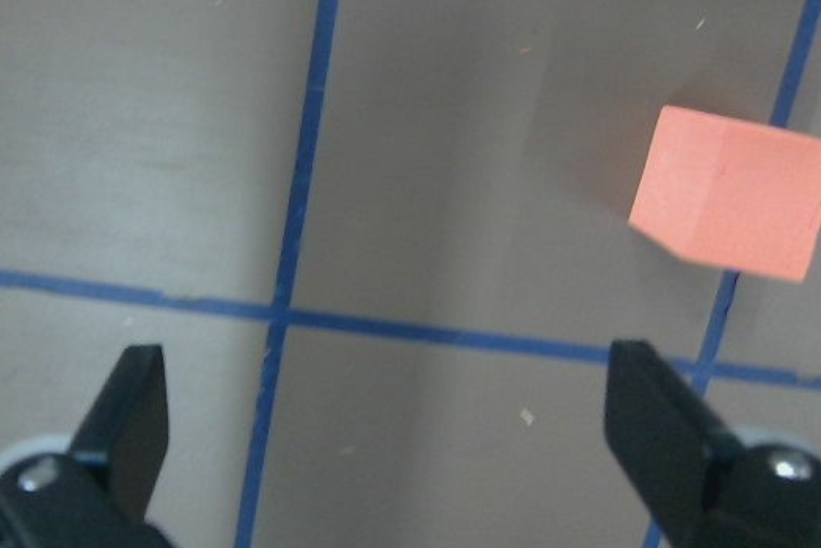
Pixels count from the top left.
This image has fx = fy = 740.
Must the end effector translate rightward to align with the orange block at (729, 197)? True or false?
True.

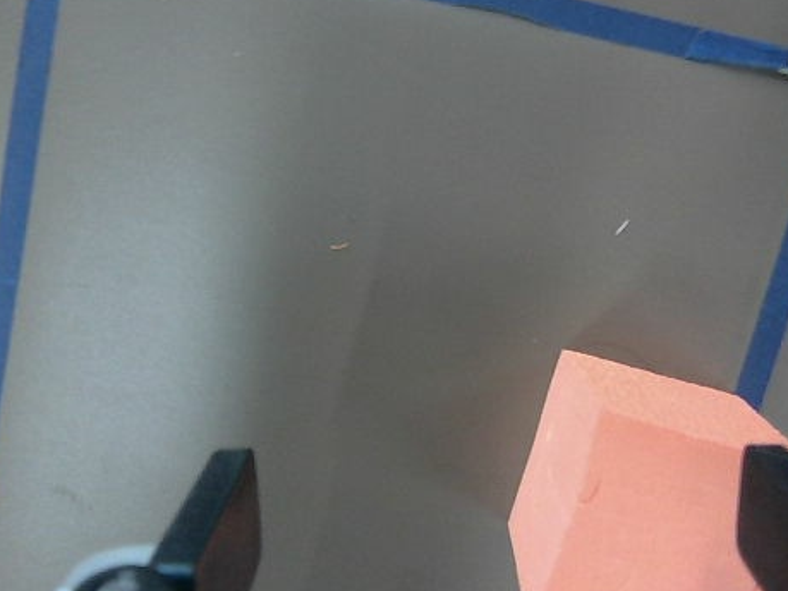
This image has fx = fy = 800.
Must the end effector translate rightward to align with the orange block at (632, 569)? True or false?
True.

